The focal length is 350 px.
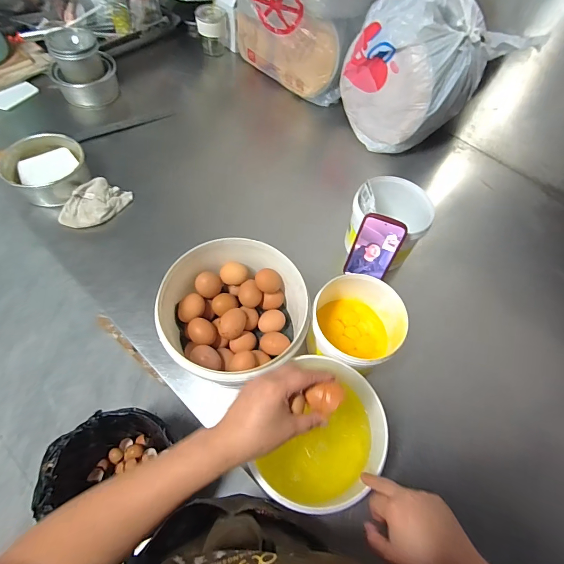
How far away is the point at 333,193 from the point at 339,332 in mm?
622

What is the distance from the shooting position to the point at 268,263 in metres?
0.623

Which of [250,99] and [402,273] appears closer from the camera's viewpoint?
[402,273]

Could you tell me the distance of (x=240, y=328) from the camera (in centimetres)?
60.3

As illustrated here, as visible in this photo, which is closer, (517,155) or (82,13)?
(517,155)

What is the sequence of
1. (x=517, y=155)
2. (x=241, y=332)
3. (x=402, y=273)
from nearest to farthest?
1. (x=241, y=332)
2. (x=402, y=273)
3. (x=517, y=155)

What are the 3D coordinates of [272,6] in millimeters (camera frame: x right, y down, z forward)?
(-22, -692, 886)

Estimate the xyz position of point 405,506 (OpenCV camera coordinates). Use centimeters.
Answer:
(13.5, 24.5, 38.2)

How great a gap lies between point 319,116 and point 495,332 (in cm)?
76.0

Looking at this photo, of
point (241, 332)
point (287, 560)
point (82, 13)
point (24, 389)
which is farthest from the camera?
point (24, 389)

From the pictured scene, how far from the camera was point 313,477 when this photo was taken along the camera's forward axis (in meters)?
0.527

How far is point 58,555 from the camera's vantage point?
0.278 m

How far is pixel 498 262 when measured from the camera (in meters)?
0.790

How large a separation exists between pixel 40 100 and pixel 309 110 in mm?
795

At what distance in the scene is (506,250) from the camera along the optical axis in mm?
817

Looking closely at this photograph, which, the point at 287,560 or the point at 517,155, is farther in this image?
the point at 517,155

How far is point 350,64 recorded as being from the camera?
85.3cm

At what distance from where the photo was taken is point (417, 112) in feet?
2.654

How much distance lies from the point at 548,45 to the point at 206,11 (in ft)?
2.957

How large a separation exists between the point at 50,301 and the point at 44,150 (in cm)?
93.9

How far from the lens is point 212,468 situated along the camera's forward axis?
0.331 m

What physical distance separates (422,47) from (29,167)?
901mm

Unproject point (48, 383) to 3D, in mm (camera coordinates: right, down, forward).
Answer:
(-883, 384, 1353)
